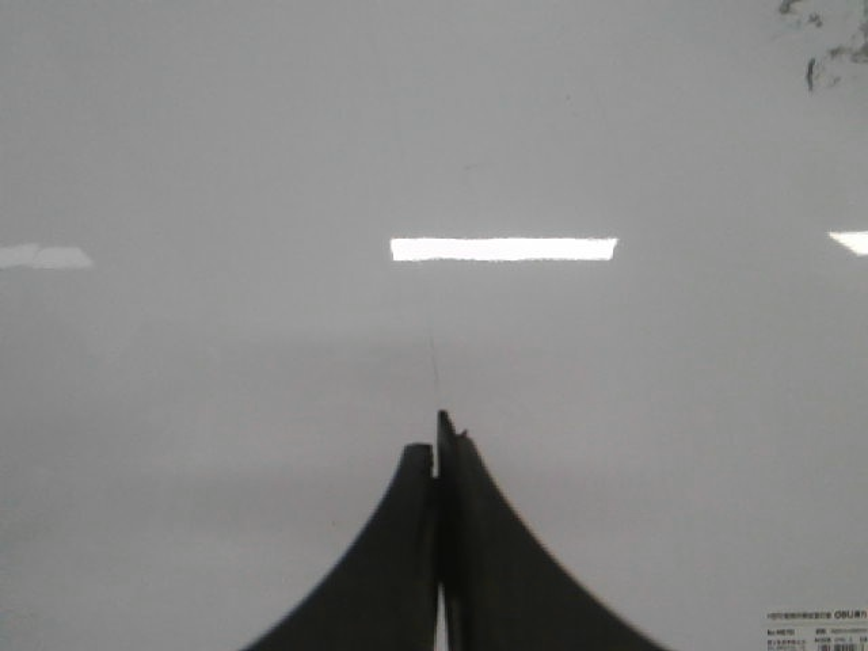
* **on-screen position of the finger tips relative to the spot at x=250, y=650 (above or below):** above
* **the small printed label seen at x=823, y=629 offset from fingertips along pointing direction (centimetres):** 14.3
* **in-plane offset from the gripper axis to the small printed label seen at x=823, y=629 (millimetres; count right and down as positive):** (178, 177)
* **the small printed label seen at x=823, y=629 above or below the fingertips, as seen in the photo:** below
